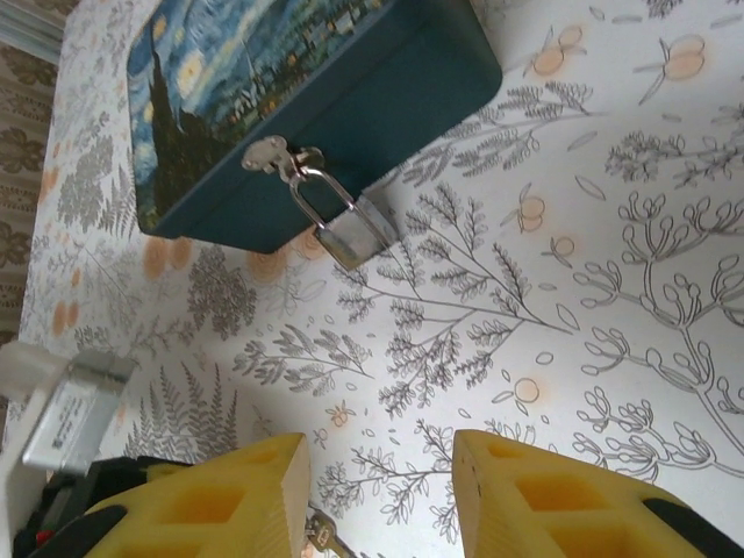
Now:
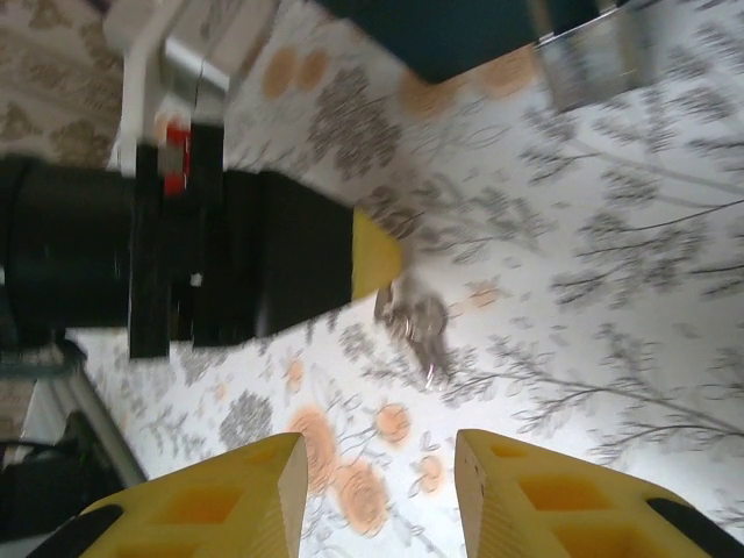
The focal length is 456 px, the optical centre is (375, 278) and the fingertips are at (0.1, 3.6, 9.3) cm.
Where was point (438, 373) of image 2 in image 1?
[323, 491]
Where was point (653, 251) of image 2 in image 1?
[432, 359]
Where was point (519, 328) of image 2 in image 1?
[367, 438]
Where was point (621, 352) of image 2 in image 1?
[432, 440]
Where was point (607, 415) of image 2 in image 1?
[436, 492]
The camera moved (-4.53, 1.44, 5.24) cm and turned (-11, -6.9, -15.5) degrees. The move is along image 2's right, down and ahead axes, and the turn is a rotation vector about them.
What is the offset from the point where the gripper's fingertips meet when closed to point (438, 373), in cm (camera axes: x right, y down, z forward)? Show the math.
Same point in image 1: (323, 491)
Lens distortion: small
Corrected for the turn = (323, 491) rotated by (11, 6.9, 15.5) degrees = (340, 379)
Parallax in x = 340 - 438 = -98 px
Pixels from centre = 340 - 375 = -35 px
Depth = (focal length · move right - pixels from centre · move ahead) / parallax = (456 · (-4.53) - (-35) · 5.24) / (-98) = (-2065.68 - (-183.4)) / (-98) = -1882.28 / (-98) = 19.2 cm
Right of the camera = (x - centre x) · depth / focal length = (438 - 375) · 19.2 / 456 = 2.7 cm
Down from the camera = (y - centre y) · depth / focal length = (373 - 278) · 19.2 / 456 = 4.0 cm
Offset = (right, down, depth) - fingertips = (2.7, 4.0, 19.2) - (0.1, 3.6, 9.3) = (2.6, 0.4, 9.9) cm
Would the fingertips close on that exact spot? no
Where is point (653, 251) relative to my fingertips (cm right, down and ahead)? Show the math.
Same point in image 1: (432, 359)
Lens distortion: small
Corrected for the turn = (432, 359) rotated by (11, 6.9, 15.5) degrees = (475, 292)
Parallax in x = 475 - 653 = -178 px
Pixels from centre = 475 - 375 = 100 px
Depth = (focal length · move right - pixels from centre · move ahead) / parallax = (456 · (-4.53) - 100 · 5.24) / (-178) = (-2065.68 - 524) / (-178) = -2589.68 / (-178) = 14.5 cm
Right of the camera = (x - centre x) · depth / focal length = (653 - 375) · 14.5 / 456 = 8.8 cm
Down from the camera = (y - centre y) · depth / focal length = (251 - 278) · 14.5 / 456 = -0.9 cm
Offset = (right, down, depth) - fingertips = (8.8, -0.9, 14.5) - (0.1, 3.6, 9.3) = (8.7, -4.5, 5.2) cm
Would the fingertips close on that exact spot? no
